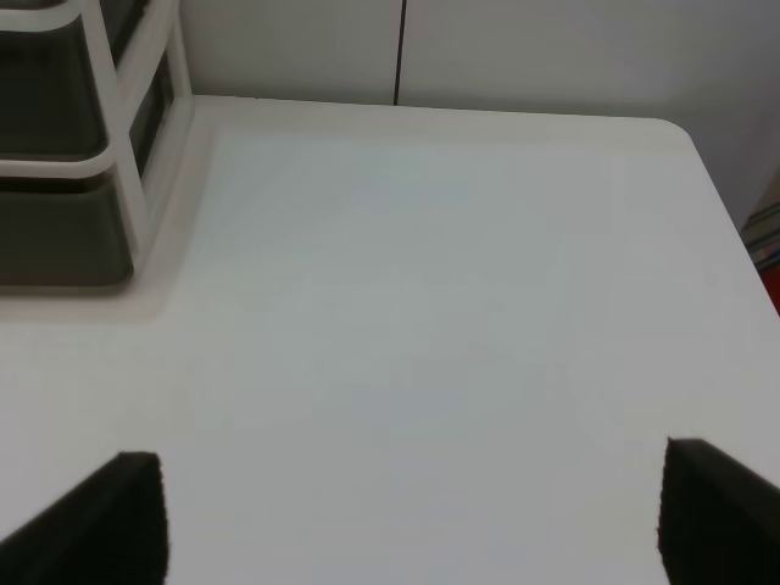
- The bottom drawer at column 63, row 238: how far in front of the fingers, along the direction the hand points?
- 0.309 metres
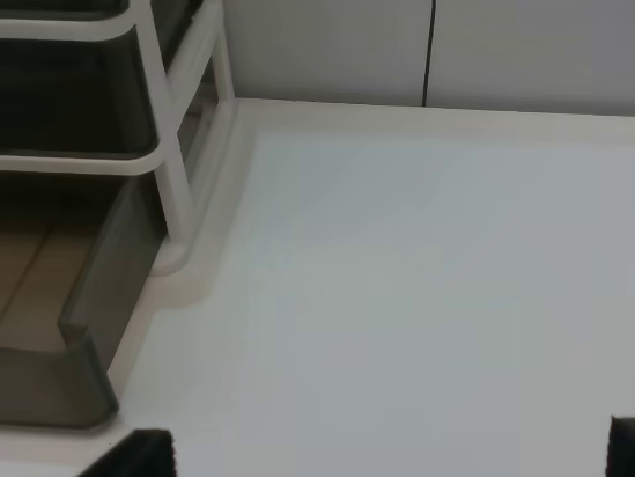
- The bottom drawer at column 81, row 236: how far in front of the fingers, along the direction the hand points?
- 0.352 metres
